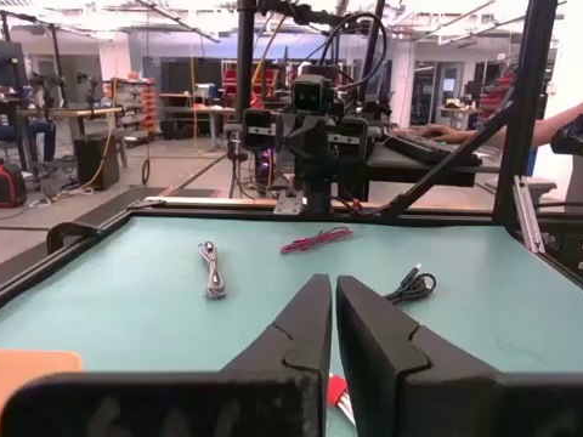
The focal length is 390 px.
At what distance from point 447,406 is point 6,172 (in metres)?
3.89

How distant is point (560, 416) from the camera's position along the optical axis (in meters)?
0.04

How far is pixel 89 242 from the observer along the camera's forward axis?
555 mm

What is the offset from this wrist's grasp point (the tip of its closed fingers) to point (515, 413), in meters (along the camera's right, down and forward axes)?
(0.008, -0.002, -0.074)

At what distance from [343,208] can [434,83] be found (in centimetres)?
389.9

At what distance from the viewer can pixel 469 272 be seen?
50.6 cm

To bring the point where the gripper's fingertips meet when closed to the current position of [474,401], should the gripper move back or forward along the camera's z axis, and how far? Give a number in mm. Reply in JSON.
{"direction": "back", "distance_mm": 70}

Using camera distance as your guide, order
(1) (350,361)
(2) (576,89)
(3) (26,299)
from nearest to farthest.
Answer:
(1) (350,361), (3) (26,299), (2) (576,89)

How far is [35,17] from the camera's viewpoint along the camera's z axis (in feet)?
13.77

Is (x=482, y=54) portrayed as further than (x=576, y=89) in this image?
Yes

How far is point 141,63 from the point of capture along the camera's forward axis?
14.853 ft

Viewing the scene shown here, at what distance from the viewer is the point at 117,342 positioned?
353 mm

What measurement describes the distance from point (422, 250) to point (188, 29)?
460.7 cm

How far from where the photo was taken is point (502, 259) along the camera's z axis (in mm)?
540

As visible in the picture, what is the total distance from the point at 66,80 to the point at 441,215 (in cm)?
454.4

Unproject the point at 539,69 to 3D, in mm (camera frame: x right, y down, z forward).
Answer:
(411, -246, 639)

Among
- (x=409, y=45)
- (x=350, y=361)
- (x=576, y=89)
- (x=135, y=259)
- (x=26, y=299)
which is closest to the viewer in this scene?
(x=350, y=361)

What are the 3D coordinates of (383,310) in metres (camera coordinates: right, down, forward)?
(0.019, 0.019, 0.081)

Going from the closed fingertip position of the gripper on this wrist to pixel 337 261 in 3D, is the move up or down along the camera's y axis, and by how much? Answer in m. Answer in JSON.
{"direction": "down", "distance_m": 0.037}

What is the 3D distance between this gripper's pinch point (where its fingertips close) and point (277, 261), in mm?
406

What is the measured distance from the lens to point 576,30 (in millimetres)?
3259

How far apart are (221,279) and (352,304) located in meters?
0.39

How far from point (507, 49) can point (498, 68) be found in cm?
24.9

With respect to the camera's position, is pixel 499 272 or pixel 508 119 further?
pixel 508 119

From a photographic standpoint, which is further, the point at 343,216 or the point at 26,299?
the point at 343,216

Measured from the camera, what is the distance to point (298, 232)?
0.60 meters

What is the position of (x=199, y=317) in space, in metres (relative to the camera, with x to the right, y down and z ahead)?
(-0.091, 0.098, 0.391)
